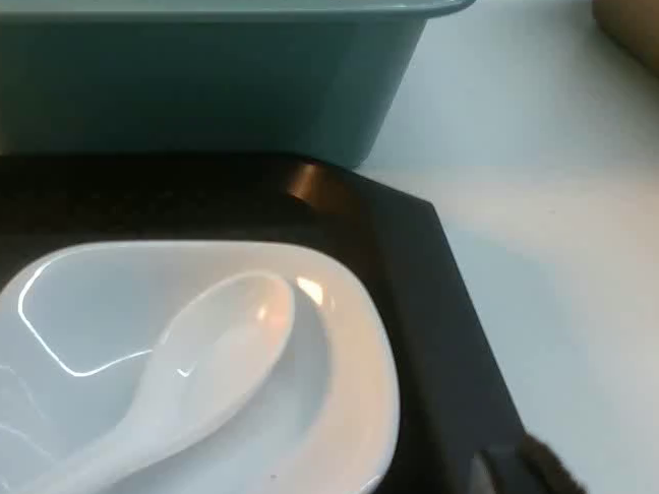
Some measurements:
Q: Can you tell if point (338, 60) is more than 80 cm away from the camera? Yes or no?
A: no
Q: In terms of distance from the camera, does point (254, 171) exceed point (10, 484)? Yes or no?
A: yes
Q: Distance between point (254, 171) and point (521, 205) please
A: around 11.9 cm
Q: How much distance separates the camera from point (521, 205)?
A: around 41.3 cm
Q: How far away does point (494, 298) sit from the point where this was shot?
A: around 36.1 cm
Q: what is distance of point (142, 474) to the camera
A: around 24.7 cm
